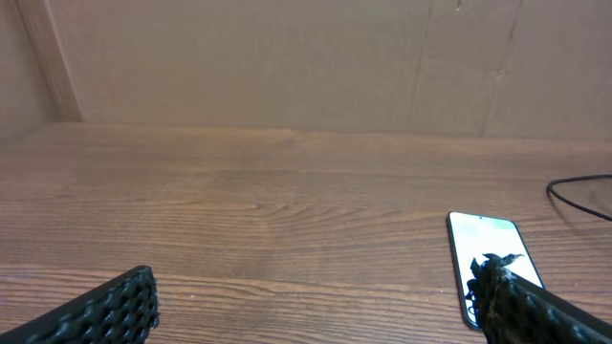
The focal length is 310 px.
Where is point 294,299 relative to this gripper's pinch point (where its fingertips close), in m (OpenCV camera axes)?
(-0.011, 0.082, 0.186)

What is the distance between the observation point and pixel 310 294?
28.7 cm

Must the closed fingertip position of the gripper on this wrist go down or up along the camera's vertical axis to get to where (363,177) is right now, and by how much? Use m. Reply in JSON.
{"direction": "up", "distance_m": 0.026}

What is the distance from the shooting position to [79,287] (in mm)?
289

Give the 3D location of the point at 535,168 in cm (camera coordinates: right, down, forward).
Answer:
(36.9, -0.6, 49.7)

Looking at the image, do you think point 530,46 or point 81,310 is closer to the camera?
point 81,310

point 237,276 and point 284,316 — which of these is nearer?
point 284,316

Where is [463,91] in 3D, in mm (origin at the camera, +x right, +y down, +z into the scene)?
(289, -150, 570)

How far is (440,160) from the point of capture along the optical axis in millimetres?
519

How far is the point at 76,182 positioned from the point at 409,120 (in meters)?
0.567

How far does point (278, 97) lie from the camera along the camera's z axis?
1.940 feet

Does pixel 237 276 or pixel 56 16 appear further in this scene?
pixel 56 16

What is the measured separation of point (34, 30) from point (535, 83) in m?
0.907

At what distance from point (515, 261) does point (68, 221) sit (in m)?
0.504

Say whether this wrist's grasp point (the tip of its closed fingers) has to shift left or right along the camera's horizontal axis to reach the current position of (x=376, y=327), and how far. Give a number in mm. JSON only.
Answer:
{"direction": "right", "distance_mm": 59}

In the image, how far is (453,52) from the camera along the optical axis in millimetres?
539

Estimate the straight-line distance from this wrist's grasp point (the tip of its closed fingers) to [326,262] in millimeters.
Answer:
234

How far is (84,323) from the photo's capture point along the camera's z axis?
6.3cm

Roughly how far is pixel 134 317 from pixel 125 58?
0.619m

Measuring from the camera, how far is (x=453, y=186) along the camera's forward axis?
0.447 meters

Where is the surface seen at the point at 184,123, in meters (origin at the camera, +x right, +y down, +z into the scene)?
(-0.248, -0.098, 0.626)

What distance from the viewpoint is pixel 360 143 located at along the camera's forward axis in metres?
0.567

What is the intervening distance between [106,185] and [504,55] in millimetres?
675

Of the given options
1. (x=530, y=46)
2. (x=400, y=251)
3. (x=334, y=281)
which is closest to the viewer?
(x=334, y=281)

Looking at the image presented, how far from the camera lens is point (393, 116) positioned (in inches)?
23.57

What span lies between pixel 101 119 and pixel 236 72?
0.306m

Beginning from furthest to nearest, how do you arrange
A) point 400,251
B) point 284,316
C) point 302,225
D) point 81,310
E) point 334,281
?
point 302,225 → point 400,251 → point 334,281 → point 284,316 → point 81,310
